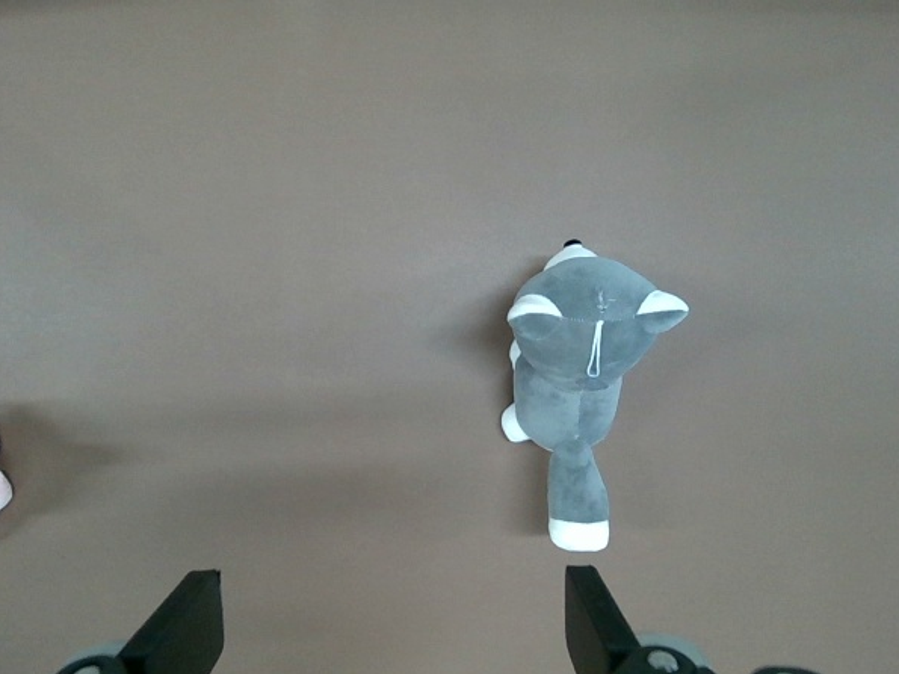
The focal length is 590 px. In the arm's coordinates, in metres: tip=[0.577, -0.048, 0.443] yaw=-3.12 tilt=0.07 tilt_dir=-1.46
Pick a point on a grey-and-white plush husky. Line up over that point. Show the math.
Grey-and-white plush husky: at (588, 355)
Spot straight below the gripper: (421, 404)
Gap right in the picture ≈ 0.135 m
Gap up in the picture ≈ 0.053 m
Picture right, in the arm's axes = (cos(yaw), sin(yaw)) = (cos(-3.12), sin(-3.12)) = (-1.000, -0.022)
Picture up, in the arm's axes = (-sin(yaw), cos(yaw)) = (0.022, -1.000)
Move = gap right × picture right + gap up × picture up = 0.135 × (-1.000, -0.022) + 0.053 × (0.022, -1.000) = (-0.134, -0.056) m
Goal = tip + move = (0.577, -0.048) + (-0.134, -0.056) = (0.443, -0.104) m
Distance to move = √((-0.134)² + (-0.056)²) = 0.145 m
Lined up before moving (within 0.02 m)? 0.145 ≥ 0.02, so no
